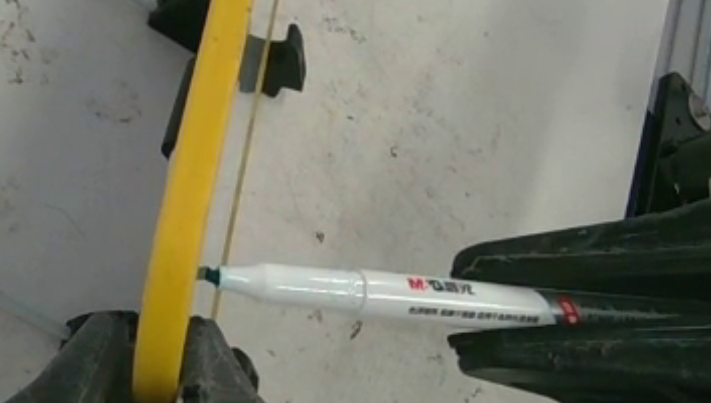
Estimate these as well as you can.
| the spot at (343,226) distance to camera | 0.41 m |
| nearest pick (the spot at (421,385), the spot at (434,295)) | the spot at (434,295) |
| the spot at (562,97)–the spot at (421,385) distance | 0.25 m |
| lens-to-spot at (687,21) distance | 0.78 m |
